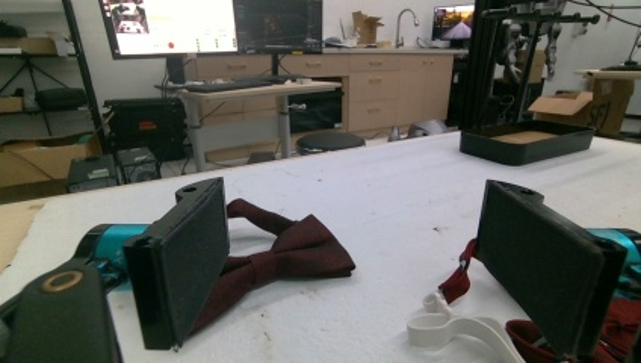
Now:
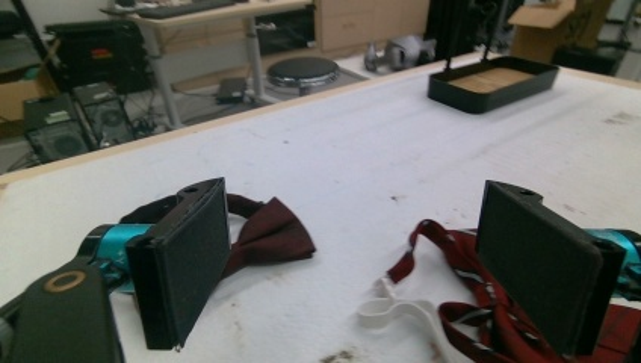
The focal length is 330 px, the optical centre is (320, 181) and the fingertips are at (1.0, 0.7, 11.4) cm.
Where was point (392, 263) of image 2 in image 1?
[443, 280]
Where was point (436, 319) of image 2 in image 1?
[506, 338]
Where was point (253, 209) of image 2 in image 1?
[286, 225]
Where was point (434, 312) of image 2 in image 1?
[502, 330]
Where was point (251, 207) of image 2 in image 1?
[284, 224]
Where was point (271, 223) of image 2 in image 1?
[306, 237]
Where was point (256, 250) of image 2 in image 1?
[290, 260]
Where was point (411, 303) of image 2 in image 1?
[472, 318]
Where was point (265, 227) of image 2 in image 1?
[299, 240]
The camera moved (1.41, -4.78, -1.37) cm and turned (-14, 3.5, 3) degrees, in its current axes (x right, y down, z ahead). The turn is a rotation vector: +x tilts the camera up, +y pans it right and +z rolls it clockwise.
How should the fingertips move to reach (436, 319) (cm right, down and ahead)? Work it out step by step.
Match in image 1: (506, 338)
Lens distortion: small
With the camera's turn undone = (506, 338) rotated by (14, -3.5, -3) degrees = (473, 237)
Shift in y = 237 - 319 = -82 px
Pixels from centre = 237 - 181 = 56 px
Depth = (focal length × move down - pixels from centre × move ahead) / shift = (330 × (-4.78) - 56 × (-1.37)) / (-82) = (-1577.4 - (-76.72)) / (-82) = -1500.68 / (-82) = 18.3 cm
Right of the camera ≈ 6.5 cm
Down from the camera ≈ 7.8 cm
From the fingertips = (right, down, depth) - fingertips = (6.5, 7.8, 18.3) - (1.0, 0.7, 11.4) = (5.5, 7.1, 6.9) cm
Between the fingers? no
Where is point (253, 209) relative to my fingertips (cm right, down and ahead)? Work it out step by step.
Match in image 1: (286, 225)
Lens distortion: small
With the camera's turn undone = (286, 225) rotated by (14, -3.5, -3) degrees = (266, 146)
Shift in y = 146 - 209 = -63 px
Pixels from centre = 146 - 181 = -35 px
Depth = (focal length × move down - pixels from centre × move ahead) / shift = (330 × (-4.78) - (-35) × (-1.37)) / (-63) = (-1577.4 - 47.95) / (-63) = -1625.35 / (-63) = 25.8 cm
Right of the camera = (x - centre x) × depth / focal length = (253 - 320) × 25.8 / 330 = -5.2 cm
Down from the camera = (y - centre y) × depth / focal length = (209 - 181) × 25.8 / 330 = 2.2 cm
From the fingertips = (right, down, depth) - fingertips = (-5.2, 2.2, 25.8) - (1.0, 0.7, 11.4) = (-6.2, 1.5, 14.4) cm
Between the fingers? no
